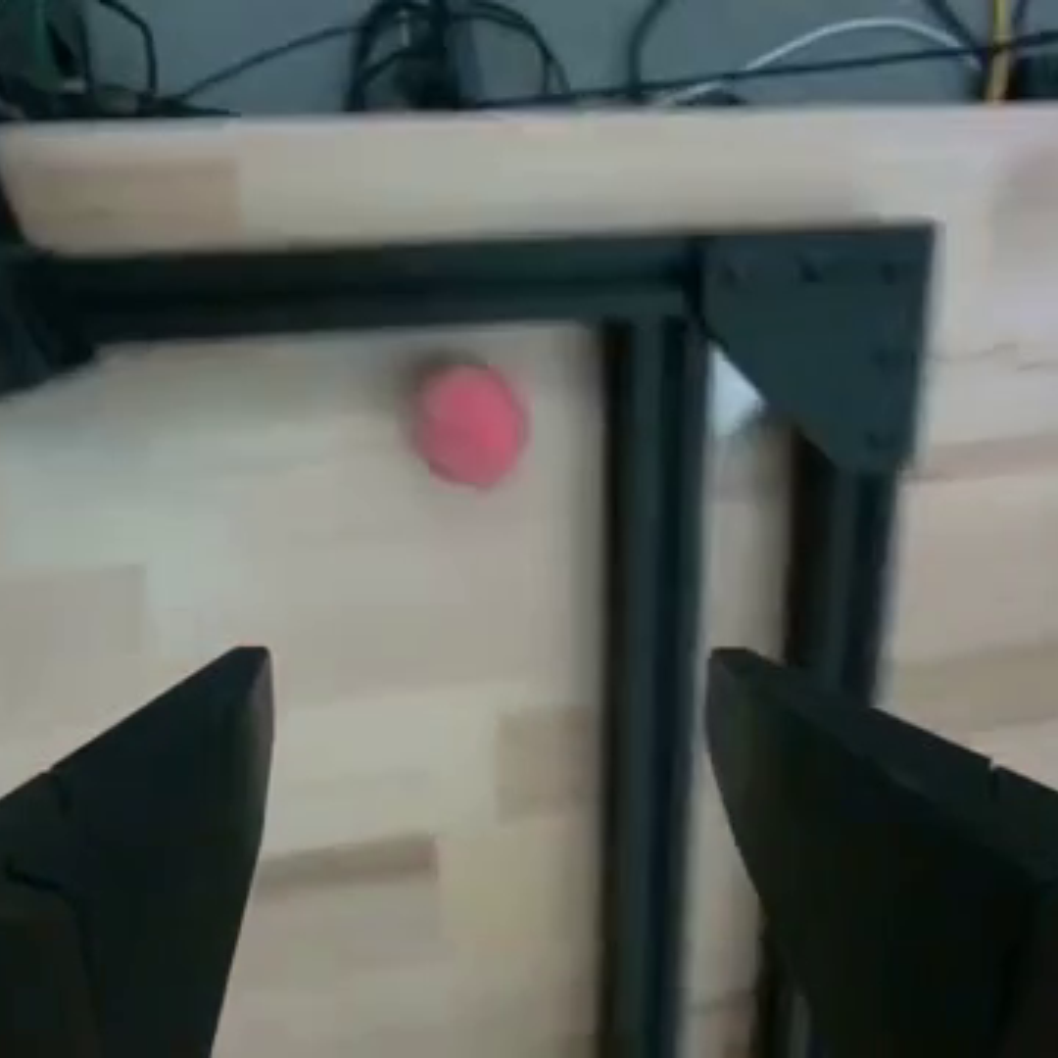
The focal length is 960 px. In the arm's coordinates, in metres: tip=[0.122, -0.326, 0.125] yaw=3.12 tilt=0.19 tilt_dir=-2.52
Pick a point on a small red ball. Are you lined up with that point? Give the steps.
Small red ball: at (471, 418)
Where the gripper would land: (379, 471)
Offset right in the picture: about 0.019 m
Offset up in the picture: about 0.016 m
Picture right, in the arm's axes = (cos(yaw), sin(yaw)) = (cos(3.12), sin(3.12)) = (-1.000, 0.022)
Picture up, in the arm's axes = (-sin(yaw), cos(yaw)) = (-0.022, -1.000)
Move = offset right * picture right + offset up * picture up = 0.019 * (-1.000, 0.022) + 0.016 * (-0.022, -1.000) = (-0.019, -0.016) m
Goal = tip + move = (0.122, -0.326) + (-0.019, -0.016) = (0.103, -0.342) m
Length of the move = sqrt((-0.019)^2 + (-0.016)^2) = 0.025 m
Lined up (within 0.02 m)? 0.025 >= 0.02, so no
